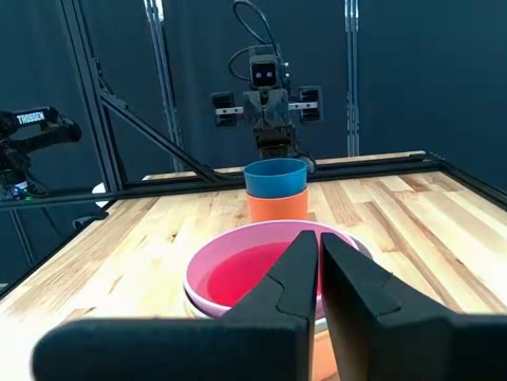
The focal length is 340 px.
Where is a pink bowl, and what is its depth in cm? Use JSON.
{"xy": [263, 233], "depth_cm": 35.8}
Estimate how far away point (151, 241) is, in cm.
54.9
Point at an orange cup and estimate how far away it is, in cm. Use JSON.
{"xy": [268, 210], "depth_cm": 39.8}
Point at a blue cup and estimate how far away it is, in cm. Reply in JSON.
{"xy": [276, 183], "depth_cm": 39.0}
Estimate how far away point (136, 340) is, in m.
0.034
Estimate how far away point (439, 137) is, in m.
1.353
